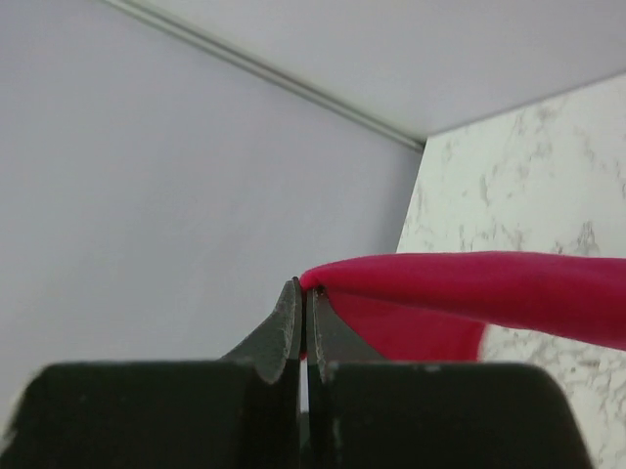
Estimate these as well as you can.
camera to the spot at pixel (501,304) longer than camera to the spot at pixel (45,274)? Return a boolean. False
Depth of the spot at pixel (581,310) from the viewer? 16.1 cm.
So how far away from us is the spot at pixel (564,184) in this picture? 56.6 cm.
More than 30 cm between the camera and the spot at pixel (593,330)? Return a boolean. False
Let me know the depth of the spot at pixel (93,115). 72.0 cm.
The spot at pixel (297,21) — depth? 63.8 cm.
